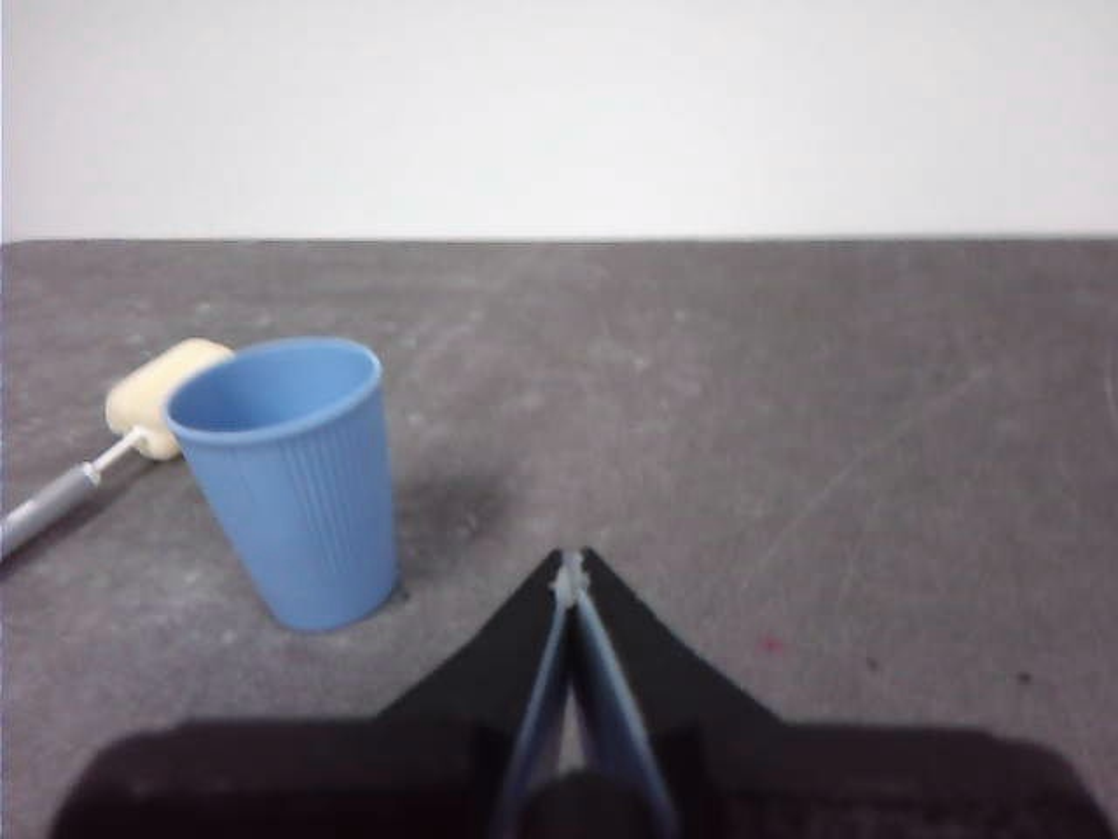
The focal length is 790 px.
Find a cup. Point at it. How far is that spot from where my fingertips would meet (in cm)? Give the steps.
Where the fingertips would meet: at (572, 569), depth ≈ 13.4 cm
Cup: at (294, 478), depth ≈ 26.3 cm
Forward = object depth − fingertip depth = 26.3 − 13.4 = 12.9 cm
Right of the fingertips ≈ -9.3 cm
Down from the fingertips ≈ -0.6 cm
Distance = √(forward² + right² + down²) = √(12.9² + (-9.3)² + (-0.6)²) = 15.9 cm
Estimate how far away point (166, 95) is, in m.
0.798
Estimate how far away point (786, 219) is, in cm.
72.9
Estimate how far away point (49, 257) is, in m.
0.860
